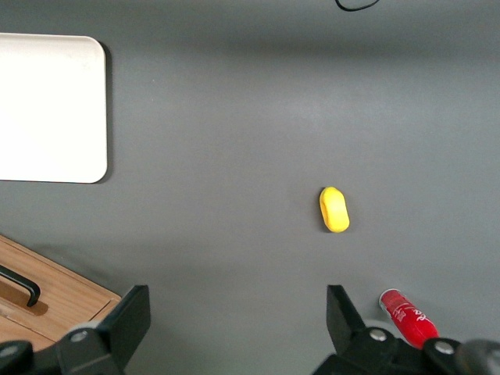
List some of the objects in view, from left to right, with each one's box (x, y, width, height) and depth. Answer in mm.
1. wooden drawer cabinet: [0, 236, 120, 114]; 515 mm
2. white tray: [0, 34, 107, 149]; 552 mm
3. yellow toy: [320, 187, 30, 46]; 533 mm
4. red soda can: [379, 289, 60, 60]; 489 mm

